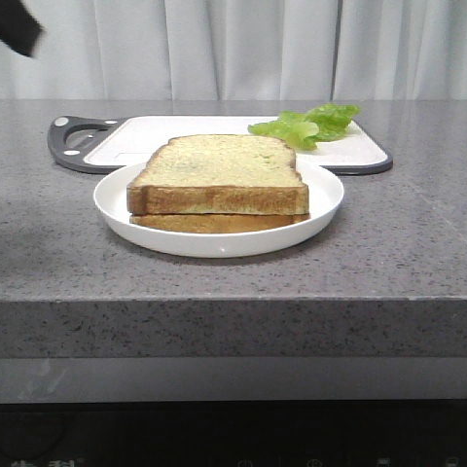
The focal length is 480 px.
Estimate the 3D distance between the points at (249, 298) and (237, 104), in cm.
64.5
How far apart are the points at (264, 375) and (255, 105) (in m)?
0.636
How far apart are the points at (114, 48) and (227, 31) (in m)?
0.192
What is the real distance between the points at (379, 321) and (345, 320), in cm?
1.9
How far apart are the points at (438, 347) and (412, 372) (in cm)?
4.1
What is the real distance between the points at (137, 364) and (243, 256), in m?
0.096
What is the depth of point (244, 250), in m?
0.286
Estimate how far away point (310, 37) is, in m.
0.800
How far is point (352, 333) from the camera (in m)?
0.267
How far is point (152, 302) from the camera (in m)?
0.258
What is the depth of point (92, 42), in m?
0.812
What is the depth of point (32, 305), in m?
0.259
